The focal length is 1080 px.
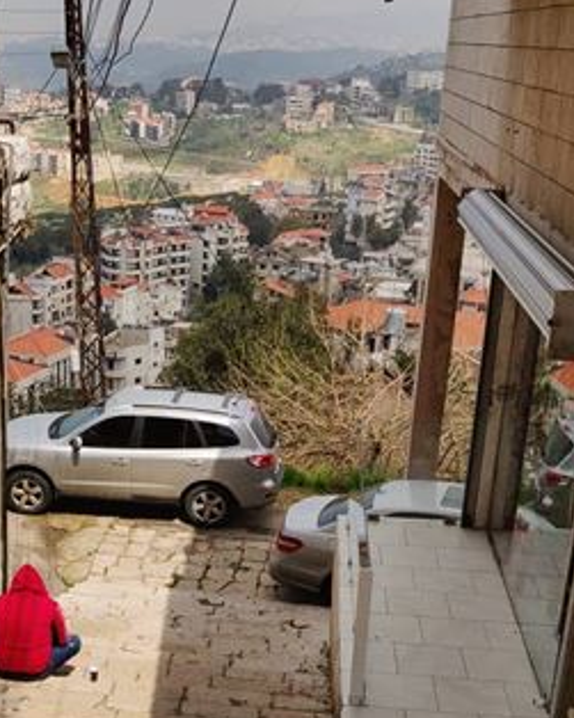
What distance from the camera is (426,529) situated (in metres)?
9.63

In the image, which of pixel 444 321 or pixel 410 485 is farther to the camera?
pixel 444 321

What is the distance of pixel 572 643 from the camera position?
5.31 meters

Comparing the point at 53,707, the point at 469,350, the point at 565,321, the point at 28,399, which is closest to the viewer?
the point at 565,321

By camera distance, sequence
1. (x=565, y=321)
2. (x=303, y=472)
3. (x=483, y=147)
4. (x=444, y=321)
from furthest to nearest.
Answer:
(x=303, y=472) > (x=444, y=321) > (x=483, y=147) > (x=565, y=321)

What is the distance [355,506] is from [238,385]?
13.0 meters

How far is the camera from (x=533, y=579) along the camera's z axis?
760 centimetres

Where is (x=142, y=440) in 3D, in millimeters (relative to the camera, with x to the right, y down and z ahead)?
(-1768, 996, 13132)

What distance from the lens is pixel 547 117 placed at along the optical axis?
6.79 m

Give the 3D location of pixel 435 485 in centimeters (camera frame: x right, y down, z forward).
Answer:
(143, 124, 1064)

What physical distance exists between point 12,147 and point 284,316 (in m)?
18.8

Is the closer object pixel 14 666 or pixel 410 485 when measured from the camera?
pixel 14 666

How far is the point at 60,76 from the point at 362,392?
770cm

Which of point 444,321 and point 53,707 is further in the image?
point 444,321

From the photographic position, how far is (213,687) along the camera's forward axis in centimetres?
822

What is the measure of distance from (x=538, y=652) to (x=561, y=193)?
2973 mm

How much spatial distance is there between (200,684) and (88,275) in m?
12.6

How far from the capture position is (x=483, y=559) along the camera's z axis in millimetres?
9084

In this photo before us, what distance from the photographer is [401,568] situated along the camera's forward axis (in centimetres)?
883

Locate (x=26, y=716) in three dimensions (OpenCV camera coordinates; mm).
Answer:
(-1504, 2071, 6001)

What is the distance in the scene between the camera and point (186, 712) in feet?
24.6

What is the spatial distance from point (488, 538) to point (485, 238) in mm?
3589

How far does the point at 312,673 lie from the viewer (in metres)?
8.88
